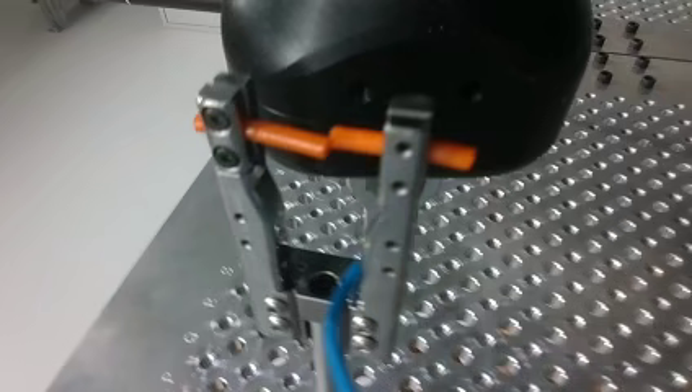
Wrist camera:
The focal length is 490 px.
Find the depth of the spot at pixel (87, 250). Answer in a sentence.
Along the camera's viewing axis, the spot at pixel (87, 250) is 1.19m out.
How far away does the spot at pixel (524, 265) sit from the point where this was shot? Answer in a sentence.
The camera's distance to the spot at pixel (524, 265) comes out to 0.26m.
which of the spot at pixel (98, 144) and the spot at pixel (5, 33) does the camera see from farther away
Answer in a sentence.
Of the spot at pixel (98, 144) and the spot at pixel (5, 33), the more distant from the viewpoint is the spot at pixel (5, 33).
